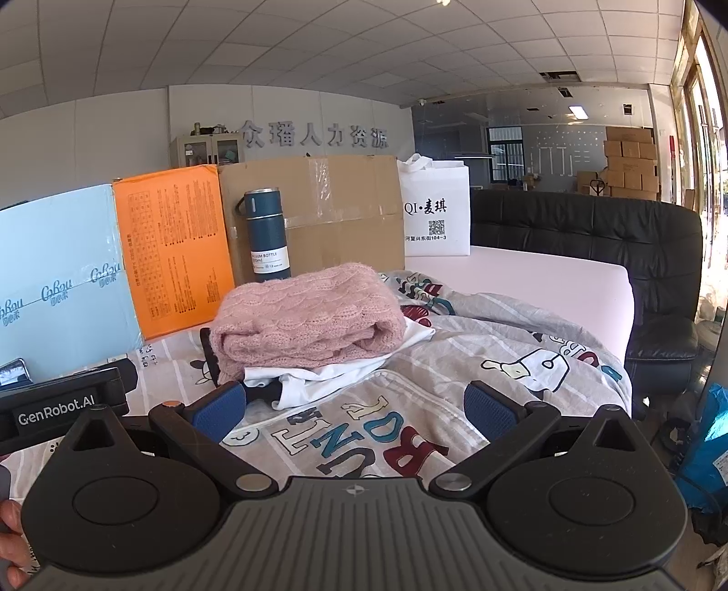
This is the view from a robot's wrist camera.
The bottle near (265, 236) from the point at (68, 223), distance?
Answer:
33.4 centimeters
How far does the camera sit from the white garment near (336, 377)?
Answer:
34.4 centimeters
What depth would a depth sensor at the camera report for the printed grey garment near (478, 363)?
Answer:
30.5 centimeters
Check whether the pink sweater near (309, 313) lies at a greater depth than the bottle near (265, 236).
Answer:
no
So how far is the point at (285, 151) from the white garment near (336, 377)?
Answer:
469.8 centimeters
